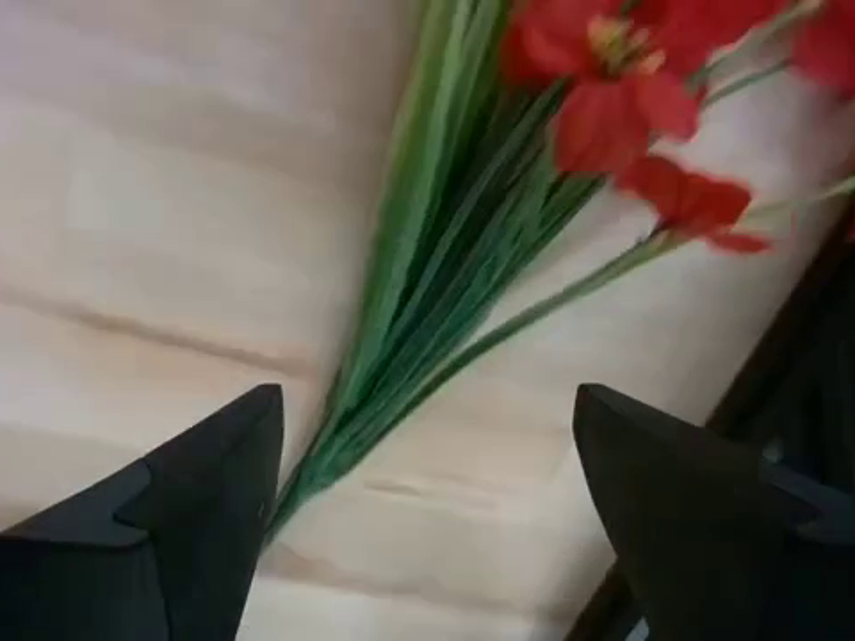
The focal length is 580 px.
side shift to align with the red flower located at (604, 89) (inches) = right by 1
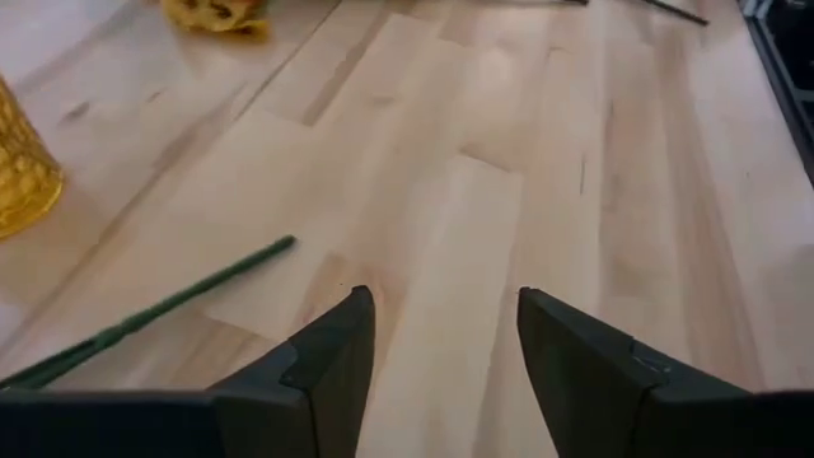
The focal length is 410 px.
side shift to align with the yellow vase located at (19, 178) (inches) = left by 7
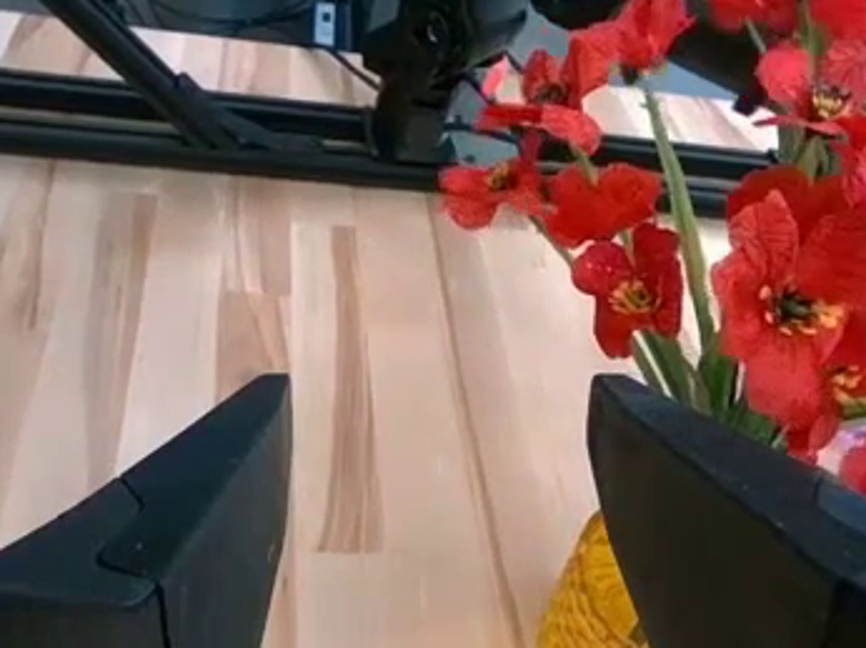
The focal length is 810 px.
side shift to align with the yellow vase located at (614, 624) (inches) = right by 3
